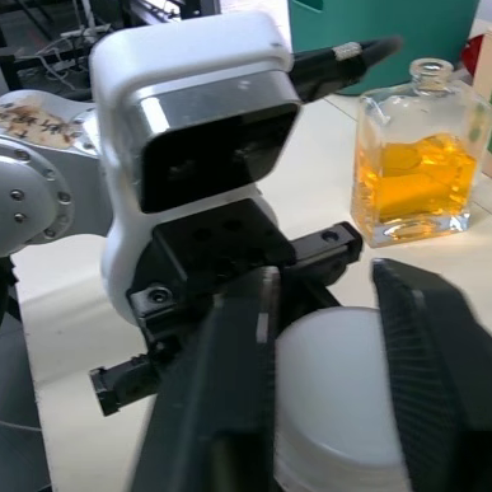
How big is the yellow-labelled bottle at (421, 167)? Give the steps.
Actual size ≈ 14.2 cm
Edge pixels: (416, 238), (431, 59)
Size in pixels = √((431 - 416)² + (238 - 59)²) = 180 px
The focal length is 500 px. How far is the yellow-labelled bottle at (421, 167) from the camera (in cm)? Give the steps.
Distance = focal length × actual size / size in pixels = 500 × 14.2 / 180 = 39.4 cm
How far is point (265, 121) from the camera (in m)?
0.118
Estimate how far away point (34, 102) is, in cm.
21.8
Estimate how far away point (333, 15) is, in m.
0.579
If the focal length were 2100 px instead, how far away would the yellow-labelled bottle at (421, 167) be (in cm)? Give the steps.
Distance = focal length × actual size / size in pixels = 2100 × 14.2 / 180 = 165.7 cm
